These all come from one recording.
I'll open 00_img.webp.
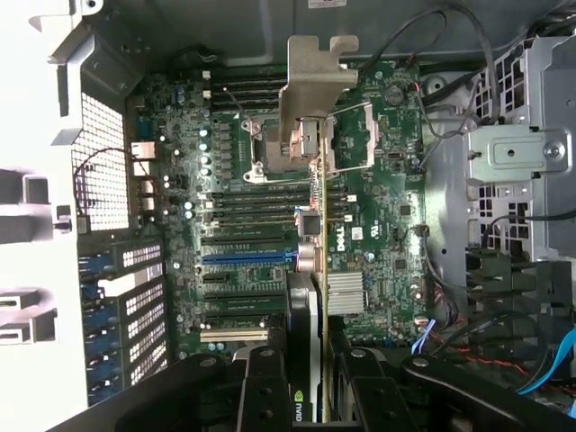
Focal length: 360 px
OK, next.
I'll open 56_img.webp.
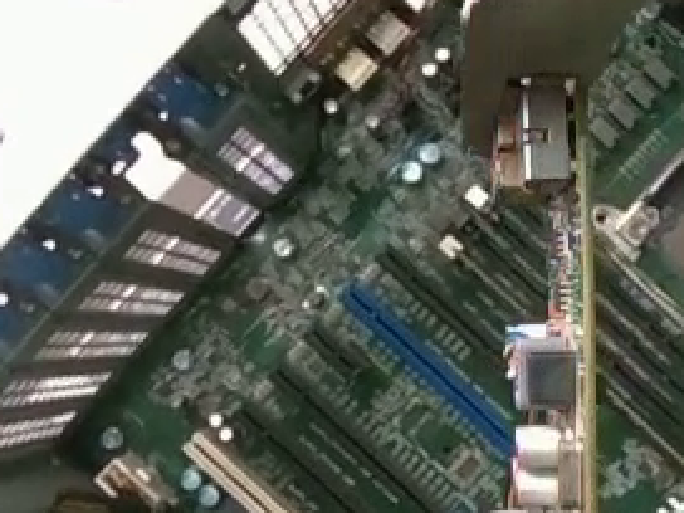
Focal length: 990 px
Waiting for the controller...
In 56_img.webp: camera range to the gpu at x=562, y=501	14.6 cm
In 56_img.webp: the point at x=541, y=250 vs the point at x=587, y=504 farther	The point at x=541, y=250
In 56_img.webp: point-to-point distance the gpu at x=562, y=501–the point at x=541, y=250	23.9 cm
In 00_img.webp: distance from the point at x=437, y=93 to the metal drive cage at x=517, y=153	12.6 cm
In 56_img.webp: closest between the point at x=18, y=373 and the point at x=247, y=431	The point at x=18, y=373
